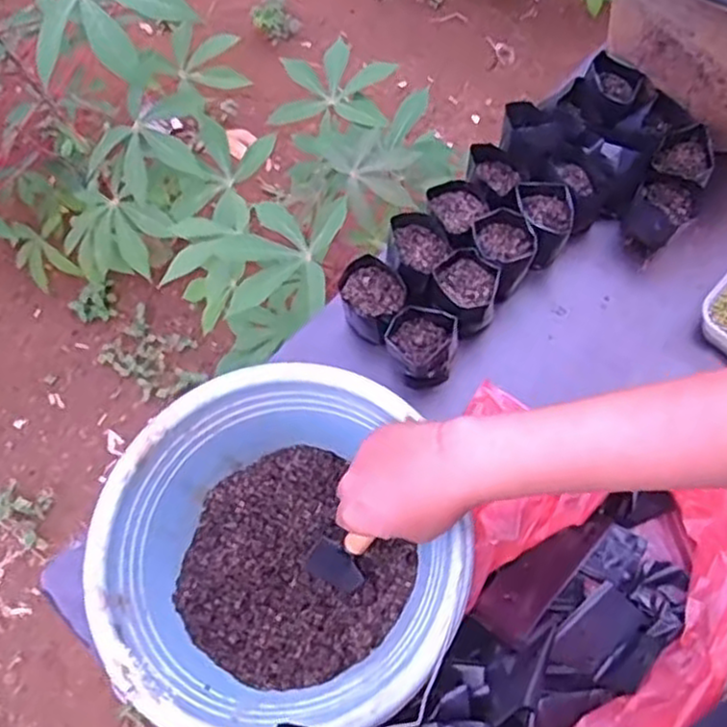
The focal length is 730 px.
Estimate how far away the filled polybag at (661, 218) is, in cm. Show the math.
Edges: (692, 183), (626, 249)
Actual span: about 9.6 cm
Span in the image = sqrt((692 - 626)^2 + (249 - 183)^2) = 93 px
Depth = focal length * actual span / span in the image = 730 * 9.6 / 93 = 75.4 cm
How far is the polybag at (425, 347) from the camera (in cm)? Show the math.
Edges: (420, 307), (420, 388)
Actual span: about 7.7 cm
Span in the image = 388 - 307 = 81 px
Depth = focal length * actual span / span in the image = 730 * 7.7 / 81 = 69.4 cm
